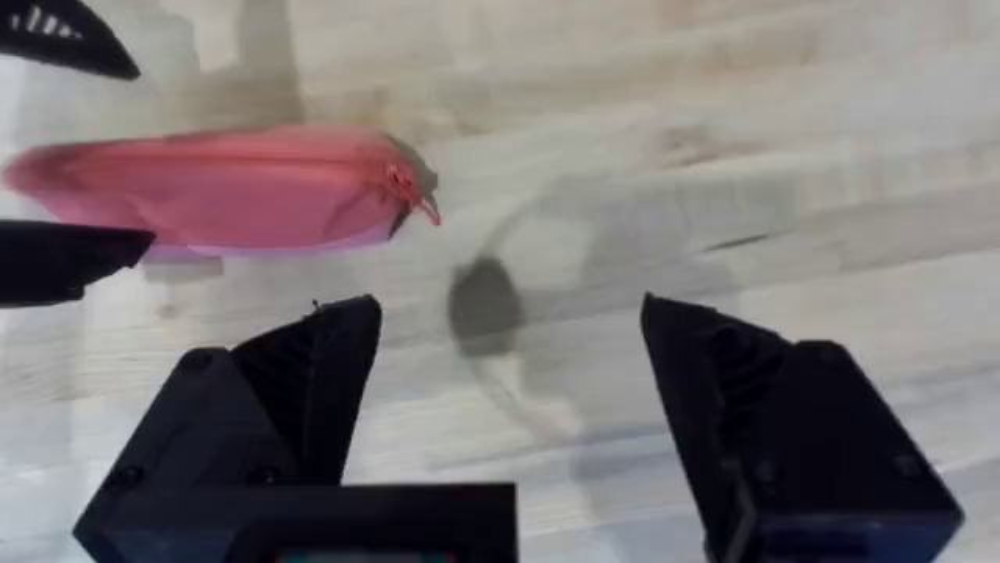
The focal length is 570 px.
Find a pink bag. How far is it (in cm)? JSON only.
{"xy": [286, 188], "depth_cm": 32.9}
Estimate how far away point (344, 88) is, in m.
0.401
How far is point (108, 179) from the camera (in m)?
0.318
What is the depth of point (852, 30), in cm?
38.9
